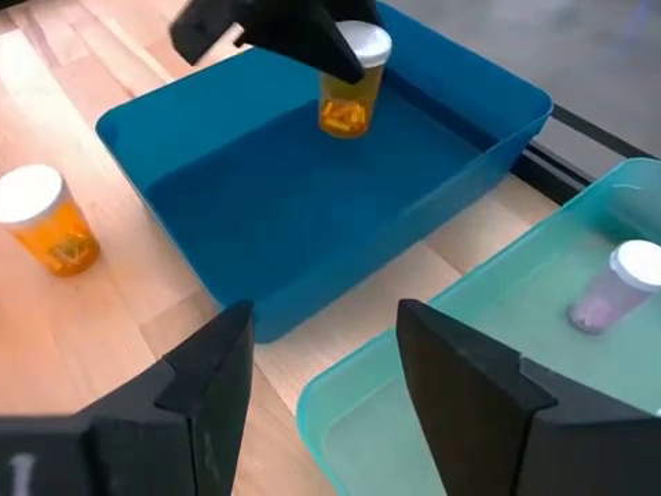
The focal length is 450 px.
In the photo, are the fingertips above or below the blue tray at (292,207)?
Below.
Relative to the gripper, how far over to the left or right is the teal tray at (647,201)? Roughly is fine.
Right by 208 mm.
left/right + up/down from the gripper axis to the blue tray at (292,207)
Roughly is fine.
Left by 7 mm and down by 33 mm.
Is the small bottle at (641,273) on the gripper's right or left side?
Right.
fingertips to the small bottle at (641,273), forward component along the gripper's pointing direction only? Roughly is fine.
Roughly 106 mm.
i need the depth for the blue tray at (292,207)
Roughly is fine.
Roughly 333 mm.
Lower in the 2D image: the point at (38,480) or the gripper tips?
The point at (38,480).
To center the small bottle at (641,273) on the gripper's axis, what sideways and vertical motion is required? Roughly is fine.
Right by 164 mm and down by 33 mm.
